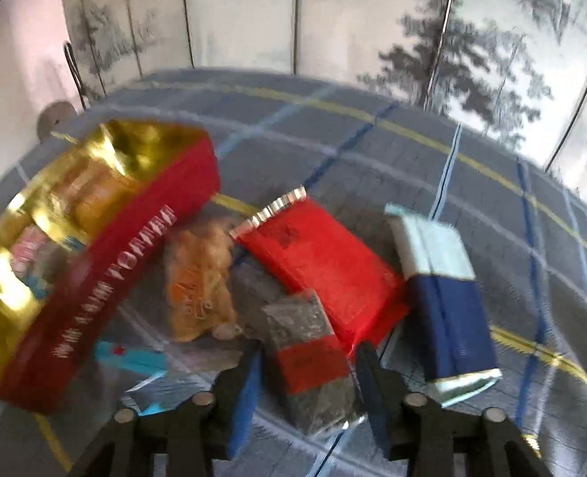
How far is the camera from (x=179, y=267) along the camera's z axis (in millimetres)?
146

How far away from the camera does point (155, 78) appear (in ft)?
1.684

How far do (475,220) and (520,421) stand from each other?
0.547 ft

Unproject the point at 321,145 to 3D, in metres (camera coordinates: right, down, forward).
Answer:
(0.027, -0.093, 0.263)

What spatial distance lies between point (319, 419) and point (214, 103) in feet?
1.289

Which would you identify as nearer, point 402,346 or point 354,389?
point 354,389

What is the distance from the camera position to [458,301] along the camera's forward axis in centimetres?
12.9

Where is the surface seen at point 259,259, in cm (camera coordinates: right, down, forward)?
(-2.1, 1.3, 16.6)

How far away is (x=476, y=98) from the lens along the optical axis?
610 mm

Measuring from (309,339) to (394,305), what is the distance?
0.061 meters

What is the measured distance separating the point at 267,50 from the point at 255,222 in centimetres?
99.5

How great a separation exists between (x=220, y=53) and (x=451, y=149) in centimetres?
105.6

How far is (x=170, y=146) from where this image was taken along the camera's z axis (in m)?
0.221

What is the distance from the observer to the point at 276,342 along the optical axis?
0.339 feet

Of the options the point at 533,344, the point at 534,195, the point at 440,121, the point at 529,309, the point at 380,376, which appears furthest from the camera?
the point at 440,121

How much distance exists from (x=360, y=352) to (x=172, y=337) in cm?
10.2

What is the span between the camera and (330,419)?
0.083m

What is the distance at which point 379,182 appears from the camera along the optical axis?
0.226 metres

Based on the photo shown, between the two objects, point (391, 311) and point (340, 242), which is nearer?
point (391, 311)

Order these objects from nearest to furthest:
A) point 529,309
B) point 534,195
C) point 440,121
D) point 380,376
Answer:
1. point 380,376
2. point 529,309
3. point 534,195
4. point 440,121

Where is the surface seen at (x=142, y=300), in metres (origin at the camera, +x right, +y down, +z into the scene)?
(-0.096, 0.036, 0.151)

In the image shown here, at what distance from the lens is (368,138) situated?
0.916 feet

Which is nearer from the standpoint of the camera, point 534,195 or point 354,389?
point 354,389
